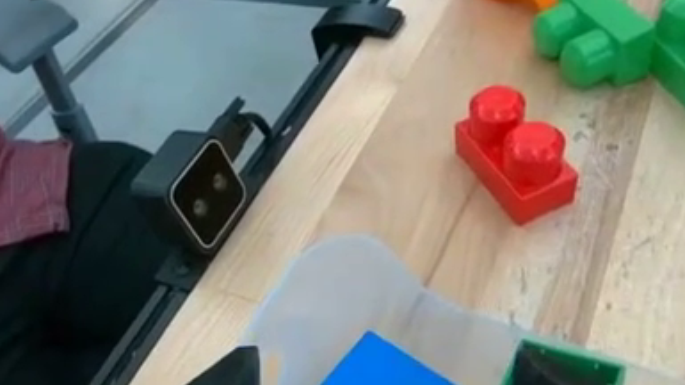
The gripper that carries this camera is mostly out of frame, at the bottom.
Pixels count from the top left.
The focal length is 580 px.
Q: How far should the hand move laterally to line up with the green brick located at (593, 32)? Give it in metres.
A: Right by 0.125 m
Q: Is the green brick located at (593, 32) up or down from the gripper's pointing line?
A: Up
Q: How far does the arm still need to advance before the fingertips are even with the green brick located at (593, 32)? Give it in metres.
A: 0.233 m
